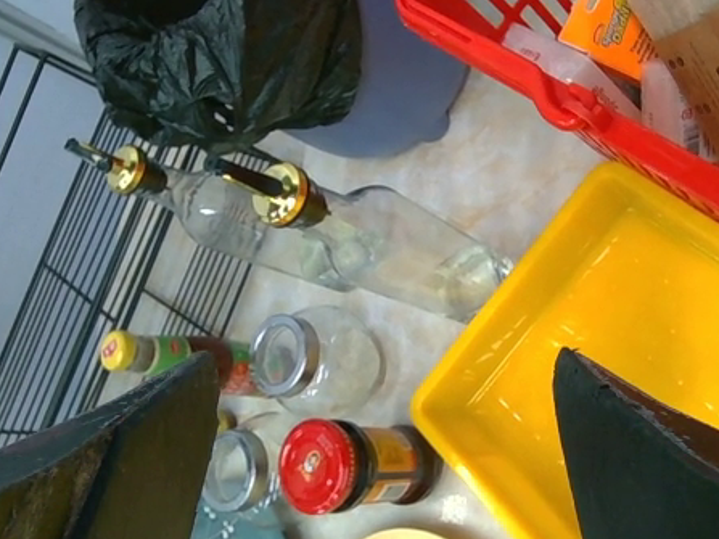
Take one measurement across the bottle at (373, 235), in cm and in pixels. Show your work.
Real size ≈ 6.3 cm
Opposite edges: (348, 280), (398, 194)
Apparent size = √((398 − 348)² + (280 − 194)²) = 99 px
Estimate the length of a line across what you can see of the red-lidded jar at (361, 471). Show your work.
Real size ≈ 5.4 cm
Opposite edges: (361, 427), (361, 504)
Apparent size = 504 − 427 = 77 px
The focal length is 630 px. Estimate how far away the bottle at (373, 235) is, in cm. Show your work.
Depth = focal length × real size / apparent size = 630 × 6.3 / 99 = 40.1 cm
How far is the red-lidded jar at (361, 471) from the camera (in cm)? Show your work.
Depth = focal length × real size / apparent size = 630 × 5.4 / 77 = 44.2 cm
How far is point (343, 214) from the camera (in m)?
0.370
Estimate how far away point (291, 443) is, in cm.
45.7
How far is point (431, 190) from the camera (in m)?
0.609
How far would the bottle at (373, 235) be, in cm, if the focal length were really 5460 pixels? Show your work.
Depth = focal length × real size / apparent size = 5460 × 6.3 / 99 = 347.5 cm
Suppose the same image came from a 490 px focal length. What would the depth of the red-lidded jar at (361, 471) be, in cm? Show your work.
Depth = focal length × real size / apparent size = 490 × 5.4 / 77 = 34.4 cm
